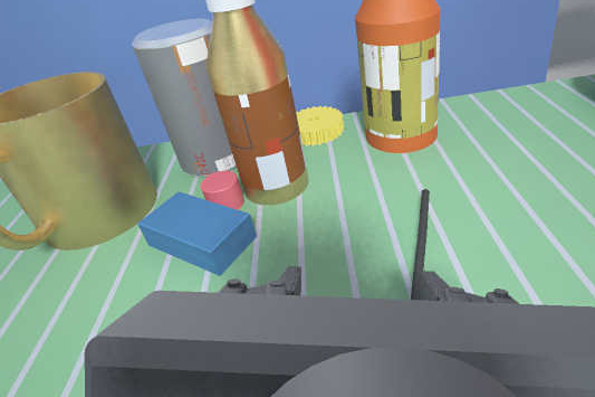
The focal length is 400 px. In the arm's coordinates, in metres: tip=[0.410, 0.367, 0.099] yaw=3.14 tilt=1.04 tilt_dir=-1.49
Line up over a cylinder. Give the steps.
Cylinder: at (223, 189)
Where the gripper would land if lowered straight down: (369, 355)
Gap right in the image ~ -0.099 m
Gap up in the image ~ 0.118 m
Image right, in the arm's axes = (cos(yaw), sin(yaw)) = (cos(3.14), sin(3.14)) = (-1.000, 0.002)
Image up, in the arm's axes = (-sin(yaw), cos(yaw)) = (-0.002, -1.000)
Move = gap right * image right + gap up * image up = -0.099 * (-1.000, 0.002) + 0.118 * (-0.002, -1.000) = (0.099, -0.118) m
Goal = tip + move = (0.410, 0.367) + (0.099, -0.118) = (0.509, 0.249) m
Length of the move = sqrt(0.099**2 + (-0.118)**2) = 0.154 m
Lined up already (within 0.02 m)? 0.154 >= 0.02, so no
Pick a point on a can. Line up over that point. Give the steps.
Can: at (185, 94)
Where the gripper would land if lowered straight down: (369, 355)
Gap right in the image ~ -0.126 m
Gap up in the image ~ 0.168 m
Image right, in the arm's axes = (cos(yaw), sin(yaw)) = (cos(3.14), sin(3.14)) = (-1.000, 0.002)
Image up, in the arm's axes = (-sin(yaw), cos(yaw)) = (-0.002, -1.000)
Move = gap right * image right + gap up * image up = -0.126 * (-1.000, 0.002) + 0.168 * (-0.002, -1.000) = (0.126, -0.168) m
Goal = tip + move = (0.410, 0.367) + (0.126, -0.168) = (0.536, 0.199) m
Length of the move = sqrt(0.126**2 + (-0.168)**2) = 0.210 m
Lined up already (within 0.02 m)? 0.210 >= 0.02, so no
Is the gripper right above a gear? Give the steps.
Gear: at (319, 124)
Where the gripper would land if lowered straight down: (369, 355)
Gap right in the image ~ -0.034 m
Gap up in the image ~ 0.223 m
Image right, in the arm's axes = (cos(yaw), sin(yaw)) = (cos(3.14), sin(3.14)) = (-1.000, 0.002)
Image up, in the arm's axes = (-sin(yaw), cos(yaw)) = (-0.002, -1.000)
Move = gap right * image right + gap up * image up = -0.034 * (-1.000, 0.002) + 0.223 * (-0.002, -1.000) = (0.034, -0.223) m
Goal = tip + move = (0.410, 0.367) + (0.034, -0.223) = (0.444, 0.144) m
Length of the move = sqrt(0.034**2 + (-0.223)**2) = 0.226 m
Lined up (within 0.02 m)? 0.226 >= 0.02, so no
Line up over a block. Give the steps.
Block: at (199, 232)
Where the gripper would land if lowered straight down: (369, 355)
Gap right in the image ~ -0.104 m
Gap up in the image ~ 0.074 m
Image right, in the arm's axes = (cos(yaw), sin(yaw)) = (cos(3.14), sin(3.14)) = (-1.000, 0.002)
Image up, in the arm's axes = (-sin(yaw), cos(yaw)) = (-0.002, -1.000)
Move = gap right * image right + gap up * image up = -0.104 * (-1.000, 0.002) + 0.074 * (-0.002, -1.000) = (0.104, -0.074) m
Goal = tip + move = (0.410, 0.367) + (0.104, -0.074) = (0.514, 0.293) m
Length of the move = sqrt(0.104**2 + (-0.074)**2) = 0.128 m
Lined up already (within 0.02 m)? 0.128 >= 0.02, so no
